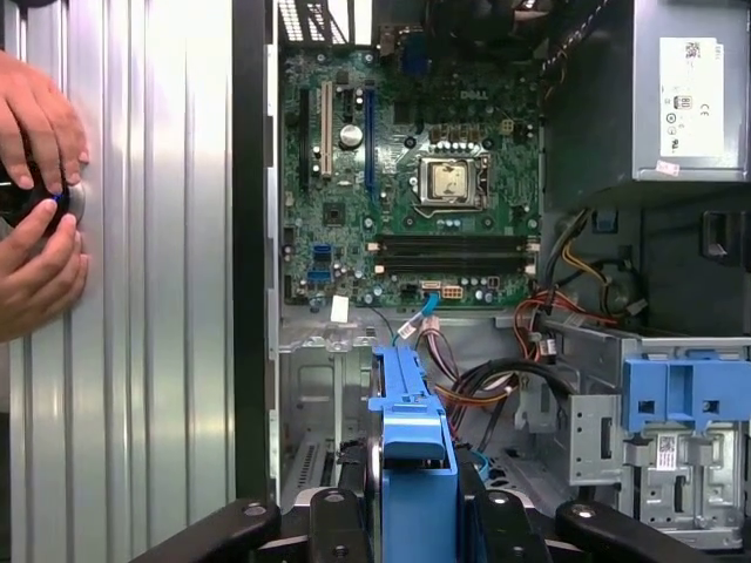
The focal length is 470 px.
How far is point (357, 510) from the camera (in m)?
0.104
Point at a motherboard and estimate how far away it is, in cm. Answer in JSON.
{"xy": [411, 173], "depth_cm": 44.5}
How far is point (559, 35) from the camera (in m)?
0.400
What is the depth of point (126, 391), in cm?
46.0
